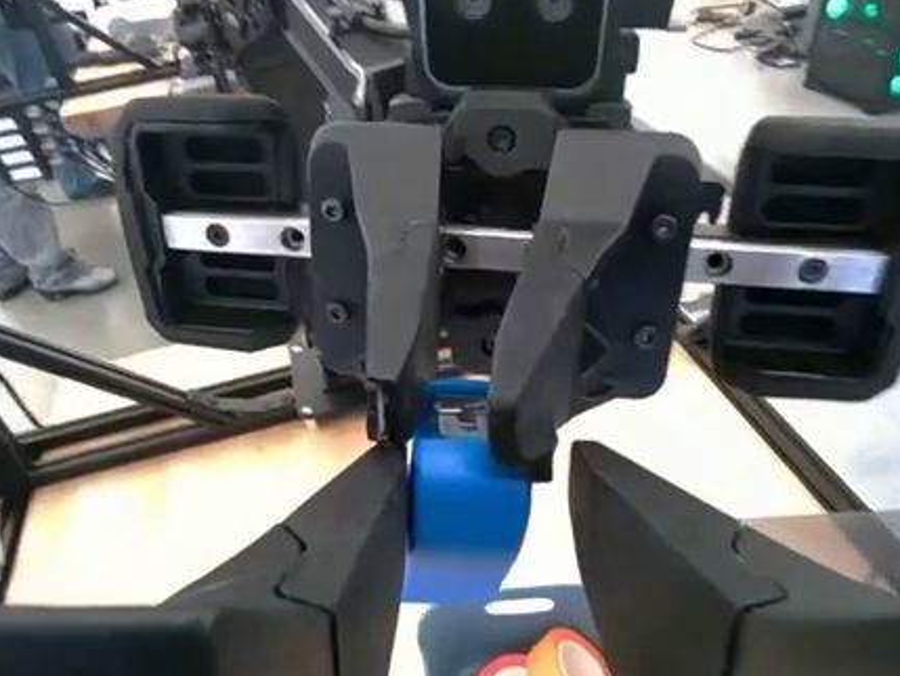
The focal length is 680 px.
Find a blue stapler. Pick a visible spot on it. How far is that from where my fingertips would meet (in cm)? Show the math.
Where the fingertips would meet: pixel (497, 468), depth ≈ 10.9 cm
Blue stapler: pixel (466, 511), depth ≈ 10.4 cm
Ahead = object depth - fingertip depth = 10.4 - 10.9 = -0.5 cm
Right of the fingertips ≈ -0.5 cm
Down from the fingertips ≈ 0.6 cm
Distance = sqrt(ahead^2 + right^2 + down^2) = sqrt((-0.5)^2 + (-0.5)^2 + 0.6^2) = 0.9 cm
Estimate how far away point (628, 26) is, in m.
0.172
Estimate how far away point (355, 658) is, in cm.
6.7
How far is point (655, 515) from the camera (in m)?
0.077
